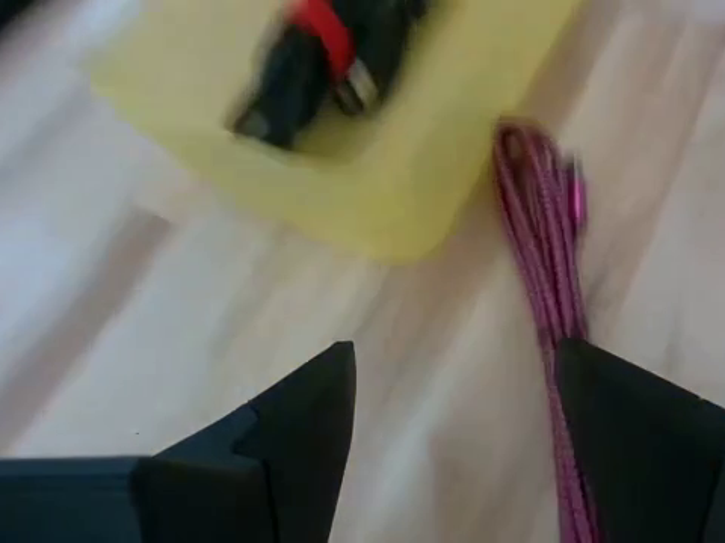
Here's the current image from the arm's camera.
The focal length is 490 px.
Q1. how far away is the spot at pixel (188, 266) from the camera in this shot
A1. About 22.0cm.

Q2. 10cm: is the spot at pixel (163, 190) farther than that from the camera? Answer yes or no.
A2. Yes.

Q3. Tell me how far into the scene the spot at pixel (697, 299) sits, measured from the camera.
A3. About 15.1cm.

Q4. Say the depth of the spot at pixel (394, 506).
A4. About 15.1cm.

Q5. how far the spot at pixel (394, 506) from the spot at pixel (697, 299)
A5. About 11.9cm.

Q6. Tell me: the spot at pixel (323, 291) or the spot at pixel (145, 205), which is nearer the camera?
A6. The spot at pixel (323, 291).

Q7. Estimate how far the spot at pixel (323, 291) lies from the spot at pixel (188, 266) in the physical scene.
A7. About 6.6cm.

